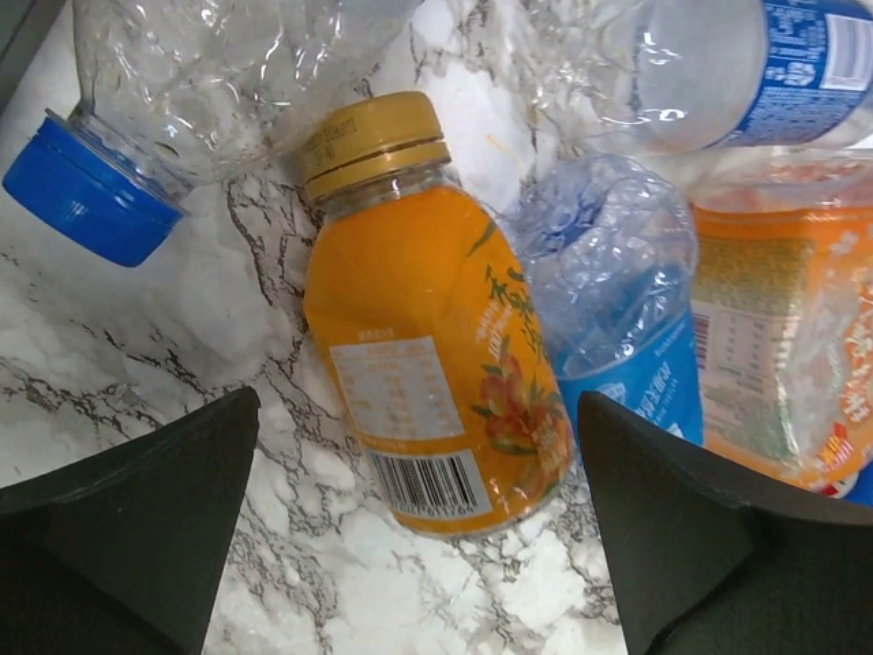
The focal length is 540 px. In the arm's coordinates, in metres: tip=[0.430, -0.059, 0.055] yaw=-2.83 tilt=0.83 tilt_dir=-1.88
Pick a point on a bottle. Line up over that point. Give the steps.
Bottle: at (423, 317)
Spot straight below the gripper: (416, 401)
Gap right in the image: about -0.007 m
Gap up in the image: about 0.027 m
Image right, in the arm's axes = (cos(yaw), sin(yaw)) = (cos(-2.83), sin(-2.83)) = (-0.952, -0.307)
Image up, in the arm's axes = (-sin(yaw), cos(yaw)) = (0.307, -0.952)
Move = gap right * image right + gap up * image up = -0.007 * (-0.952, -0.307) + 0.027 * (0.307, -0.952) = (0.015, -0.024) m
Goal = tip + move = (0.430, -0.059) + (0.015, -0.024) = (0.445, -0.083) m
Distance to move = sqrt(0.015^2 + (-0.024)^2) = 0.028 m
Already lined up (within 0.02 m)? 0.028 >= 0.02, so no
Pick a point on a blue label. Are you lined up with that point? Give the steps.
Blue label: at (820, 60)
Spot straight below the gripper: (416, 401)
Gap right in the image: about 0.156 m
Gap up in the image: about 0.105 m
Image right, in the arm's axes = (cos(yaw), sin(yaw)) = (cos(-2.83), sin(-2.83)) = (-0.952, -0.307)
Image up, in the arm's axes = (-sin(yaw), cos(yaw)) = (0.307, -0.952)
Move = gap right * image right + gap up * image up = 0.156 * (-0.952, -0.307) + 0.105 * (0.307, -0.952) = (-0.116, -0.148) m
Goal = tip + move = (0.430, -0.059) + (-0.116, -0.148) = (0.314, -0.207) m
Distance to move = sqrt((-0.116)^2 + (-0.148)^2) = 0.188 m
Lined up (within 0.02 m)? 0.188 >= 0.02, so no
